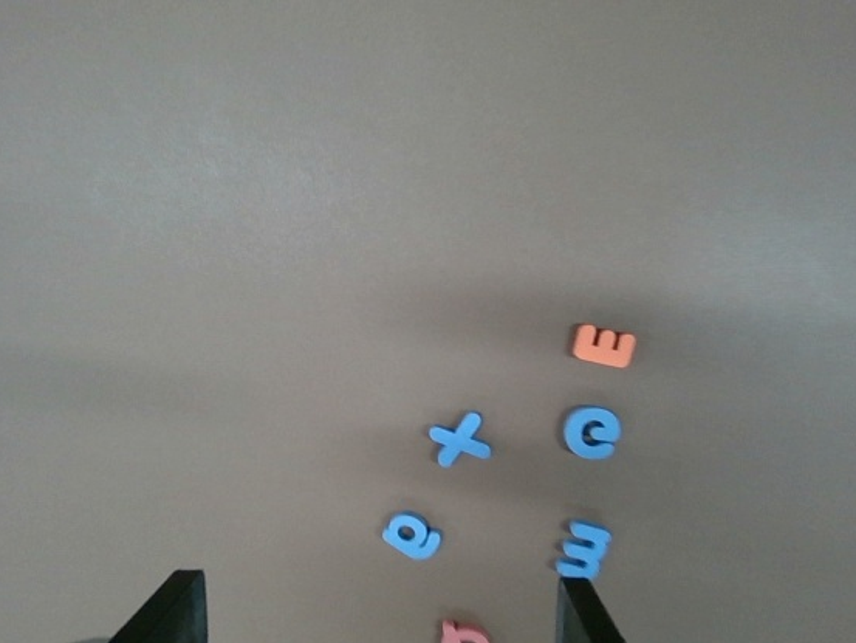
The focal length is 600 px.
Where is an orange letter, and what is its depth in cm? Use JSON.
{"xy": [602, 347], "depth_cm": 34.7}
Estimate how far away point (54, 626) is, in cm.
39.9
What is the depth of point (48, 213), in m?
0.343
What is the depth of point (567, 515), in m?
0.377
